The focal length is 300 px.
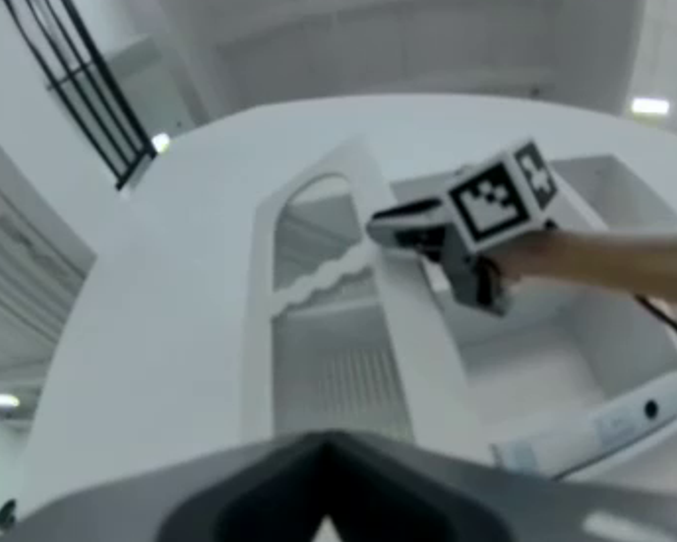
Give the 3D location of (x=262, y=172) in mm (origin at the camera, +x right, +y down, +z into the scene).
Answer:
(-353, -467, 1338)

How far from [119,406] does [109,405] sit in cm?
4.8

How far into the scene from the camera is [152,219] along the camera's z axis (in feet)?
4.333

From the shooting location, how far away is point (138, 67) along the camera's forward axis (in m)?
2.755

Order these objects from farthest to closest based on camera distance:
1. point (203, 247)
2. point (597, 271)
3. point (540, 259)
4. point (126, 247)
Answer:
point (126, 247) > point (203, 247) > point (540, 259) > point (597, 271)

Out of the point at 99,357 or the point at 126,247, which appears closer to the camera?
the point at 99,357

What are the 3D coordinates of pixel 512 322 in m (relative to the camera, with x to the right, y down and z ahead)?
(0.382, 0.108, 0.596)

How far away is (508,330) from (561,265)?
0.456m

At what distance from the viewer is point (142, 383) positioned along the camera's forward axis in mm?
720

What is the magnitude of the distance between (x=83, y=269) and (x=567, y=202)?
2018 mm

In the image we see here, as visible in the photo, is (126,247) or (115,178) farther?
(115,178)

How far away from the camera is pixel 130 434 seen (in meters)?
0.621

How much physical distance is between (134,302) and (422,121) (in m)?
1.532

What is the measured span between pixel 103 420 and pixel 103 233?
3.550 feet

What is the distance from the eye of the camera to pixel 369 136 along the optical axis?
137.1 cm

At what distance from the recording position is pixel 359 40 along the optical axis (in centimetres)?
381.9

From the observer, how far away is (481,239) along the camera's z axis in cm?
23.9

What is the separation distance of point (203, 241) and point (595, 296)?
1211 millimetres

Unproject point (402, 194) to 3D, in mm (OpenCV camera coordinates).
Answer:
(154, -185, 697)

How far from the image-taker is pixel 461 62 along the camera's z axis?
4102 millimetres

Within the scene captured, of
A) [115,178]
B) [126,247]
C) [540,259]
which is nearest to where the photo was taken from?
[540,259]

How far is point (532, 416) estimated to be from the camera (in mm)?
513

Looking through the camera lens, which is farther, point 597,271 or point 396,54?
point 396,54
